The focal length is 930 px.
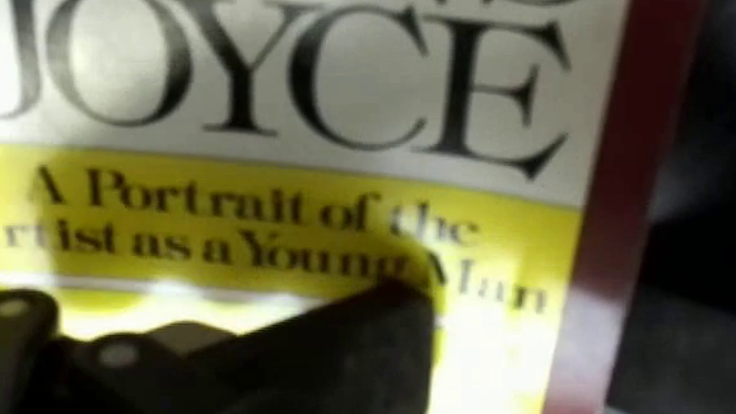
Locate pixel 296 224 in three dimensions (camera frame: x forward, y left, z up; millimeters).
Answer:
(131, 10, -2)

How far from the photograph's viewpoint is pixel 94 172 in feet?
0.417

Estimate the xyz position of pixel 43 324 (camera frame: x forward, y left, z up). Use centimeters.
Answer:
(11.5, 4.0, -1.5)

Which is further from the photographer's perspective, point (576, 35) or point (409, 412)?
point (409, 412)

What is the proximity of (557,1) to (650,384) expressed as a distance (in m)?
0.067

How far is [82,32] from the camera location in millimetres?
115

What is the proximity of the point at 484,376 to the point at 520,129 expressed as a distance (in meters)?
0.041

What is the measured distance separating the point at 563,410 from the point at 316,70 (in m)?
0.065

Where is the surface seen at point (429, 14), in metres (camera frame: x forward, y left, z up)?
(0.109, -0.007, 0.023)

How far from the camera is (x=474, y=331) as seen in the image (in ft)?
0.446

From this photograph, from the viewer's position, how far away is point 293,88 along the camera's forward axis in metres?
0.117

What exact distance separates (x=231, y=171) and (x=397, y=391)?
3.9 centimetres

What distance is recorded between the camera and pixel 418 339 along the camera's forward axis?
13.2 centimetres

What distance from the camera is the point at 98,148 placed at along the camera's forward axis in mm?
125

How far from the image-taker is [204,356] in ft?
0.375

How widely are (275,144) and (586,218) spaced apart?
0.042 m

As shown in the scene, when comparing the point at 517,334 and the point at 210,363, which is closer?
the point at 210,363

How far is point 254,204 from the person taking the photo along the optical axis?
0.424 feet

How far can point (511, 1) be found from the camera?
0.108 metres

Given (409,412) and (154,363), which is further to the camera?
(409,412)

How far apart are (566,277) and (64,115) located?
0.071 m
